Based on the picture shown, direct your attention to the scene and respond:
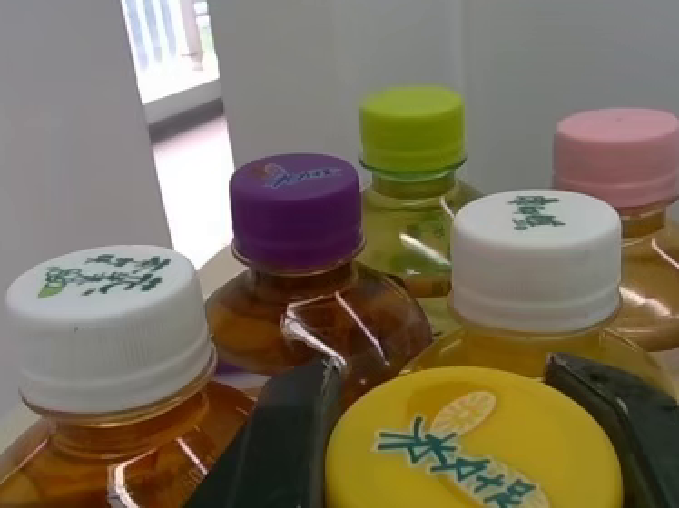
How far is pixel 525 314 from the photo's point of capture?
115 mm

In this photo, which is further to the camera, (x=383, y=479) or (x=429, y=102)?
(x=429, y=102)

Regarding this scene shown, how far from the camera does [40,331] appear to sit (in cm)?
10.9

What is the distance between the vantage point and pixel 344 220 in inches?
6.12

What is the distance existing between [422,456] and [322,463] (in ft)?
0.034

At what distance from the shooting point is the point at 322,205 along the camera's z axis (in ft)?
0.492

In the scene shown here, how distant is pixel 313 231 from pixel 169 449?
5.3 centimetres

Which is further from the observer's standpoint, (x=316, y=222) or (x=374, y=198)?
(x=374, y=198)

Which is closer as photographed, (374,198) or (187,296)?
(187,296)

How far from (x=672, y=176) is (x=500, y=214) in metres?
0.068

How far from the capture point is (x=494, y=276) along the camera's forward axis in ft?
0.378

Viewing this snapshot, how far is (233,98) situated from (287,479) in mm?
964

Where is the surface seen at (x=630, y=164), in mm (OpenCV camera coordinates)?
(67, -21, 162)

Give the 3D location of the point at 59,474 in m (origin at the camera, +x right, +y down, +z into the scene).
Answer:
(-0.048, 0.038, 0.122)

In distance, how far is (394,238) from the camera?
0.213 m

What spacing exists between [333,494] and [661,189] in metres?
0.131

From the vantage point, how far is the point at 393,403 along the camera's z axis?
0.081 metres

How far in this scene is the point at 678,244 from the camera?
0.573 feet

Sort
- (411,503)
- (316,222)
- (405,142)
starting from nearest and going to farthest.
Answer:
(411,503)
(316,222)
(405,142)

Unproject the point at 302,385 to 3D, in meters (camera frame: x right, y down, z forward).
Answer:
(-0.004, 0.016, 0.084)

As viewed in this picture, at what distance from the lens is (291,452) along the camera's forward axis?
7.0cm

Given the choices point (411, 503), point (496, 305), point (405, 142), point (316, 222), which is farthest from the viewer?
point (405, 142)
